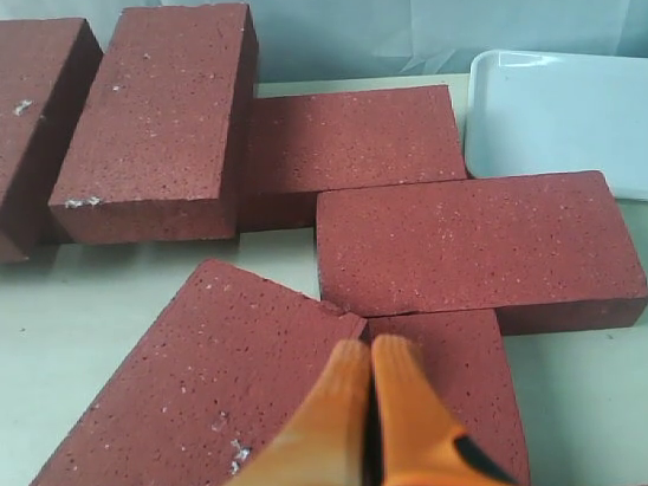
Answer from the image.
how much distance between gripper fingers and the tilted brick @ (195,406) Answer: approx. 23.6cm
How much does the wrist need to advance for the fingertips to be even with the flat brick @ (480,252)? Answer: approx. 29.8cm
From the wrist camera, does the flat brick @ (480,252) show up left or right of the gripper? Answer: right
